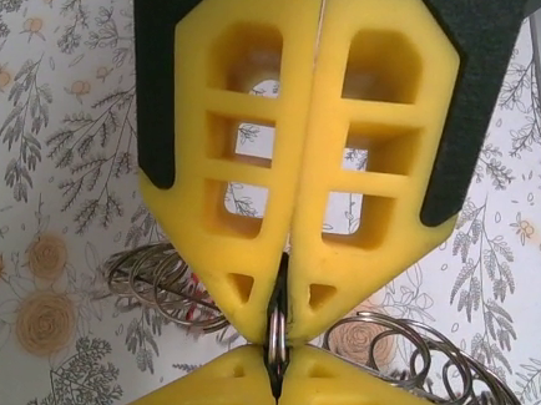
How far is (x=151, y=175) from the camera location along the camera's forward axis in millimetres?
76

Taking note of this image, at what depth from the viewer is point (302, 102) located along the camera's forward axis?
69 millimetres

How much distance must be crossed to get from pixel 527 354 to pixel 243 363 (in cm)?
24.6

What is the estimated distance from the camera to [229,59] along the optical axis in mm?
75

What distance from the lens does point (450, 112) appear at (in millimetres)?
68

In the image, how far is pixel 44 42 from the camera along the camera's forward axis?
0.353 m

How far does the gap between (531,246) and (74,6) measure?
1.162 feet

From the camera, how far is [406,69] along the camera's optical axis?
71mm

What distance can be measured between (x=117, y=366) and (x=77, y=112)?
0.173 m

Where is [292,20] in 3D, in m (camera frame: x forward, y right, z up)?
(0.065, 0.003, 0.024)

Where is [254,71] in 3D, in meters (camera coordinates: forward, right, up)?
(0.085, -0.003, 0.023)

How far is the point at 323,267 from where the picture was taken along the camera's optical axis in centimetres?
8.0

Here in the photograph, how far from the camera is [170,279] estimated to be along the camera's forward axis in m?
0.299

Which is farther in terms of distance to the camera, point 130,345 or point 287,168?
point 130,345

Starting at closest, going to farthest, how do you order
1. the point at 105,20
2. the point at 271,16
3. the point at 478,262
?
the point at 271,16, the point at 478,262, the point at 105,20

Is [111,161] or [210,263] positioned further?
[111,161]

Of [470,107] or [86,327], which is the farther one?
[86,327]

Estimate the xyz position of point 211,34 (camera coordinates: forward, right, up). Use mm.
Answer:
(67, -8, 23)

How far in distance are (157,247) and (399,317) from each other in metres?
0.152

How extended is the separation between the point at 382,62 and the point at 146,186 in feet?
0.137

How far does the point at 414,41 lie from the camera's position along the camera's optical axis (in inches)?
2.56

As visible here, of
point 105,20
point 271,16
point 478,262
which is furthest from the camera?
point 105,20
